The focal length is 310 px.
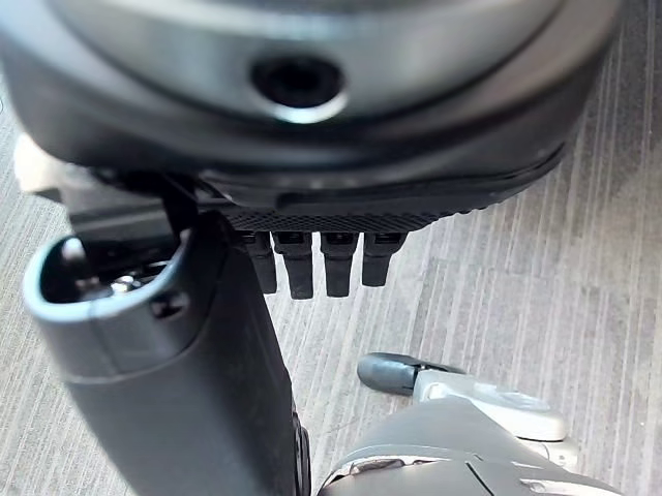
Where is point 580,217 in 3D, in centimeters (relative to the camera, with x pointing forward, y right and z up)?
(56.1, 45.0, 7.8)

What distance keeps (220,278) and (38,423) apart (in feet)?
3.259

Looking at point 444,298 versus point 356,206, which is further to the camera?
point 444,298

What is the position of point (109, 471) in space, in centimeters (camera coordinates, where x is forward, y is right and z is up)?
(65.0, -45.7, -43.8)

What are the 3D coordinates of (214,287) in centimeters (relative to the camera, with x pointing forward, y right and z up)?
(5.9, -2.2, -0.5)

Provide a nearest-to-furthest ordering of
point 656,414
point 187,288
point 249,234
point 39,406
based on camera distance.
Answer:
point 187,288, point 249,234, point 656,414, point 39,406

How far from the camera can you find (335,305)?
2.048ft

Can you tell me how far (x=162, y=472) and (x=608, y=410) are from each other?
67.7 centimetres

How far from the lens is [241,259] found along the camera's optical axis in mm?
70

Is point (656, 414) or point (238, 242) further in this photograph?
point (656, 414)

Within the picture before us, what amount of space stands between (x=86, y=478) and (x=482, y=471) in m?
0.865

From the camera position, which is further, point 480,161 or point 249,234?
point 249,234

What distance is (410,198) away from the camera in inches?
2.63

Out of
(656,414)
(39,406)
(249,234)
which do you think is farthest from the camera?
(39,406)

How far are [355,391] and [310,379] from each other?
0.088m

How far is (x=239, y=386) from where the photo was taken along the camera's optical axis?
6.5 cm

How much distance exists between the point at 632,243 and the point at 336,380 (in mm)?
573

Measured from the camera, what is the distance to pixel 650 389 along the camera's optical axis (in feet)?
1.610

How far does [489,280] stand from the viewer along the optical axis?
1.872 feet

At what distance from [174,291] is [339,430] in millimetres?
612

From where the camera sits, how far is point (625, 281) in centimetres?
52.6

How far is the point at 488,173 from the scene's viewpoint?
0.198 feet

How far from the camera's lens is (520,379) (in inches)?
20.91
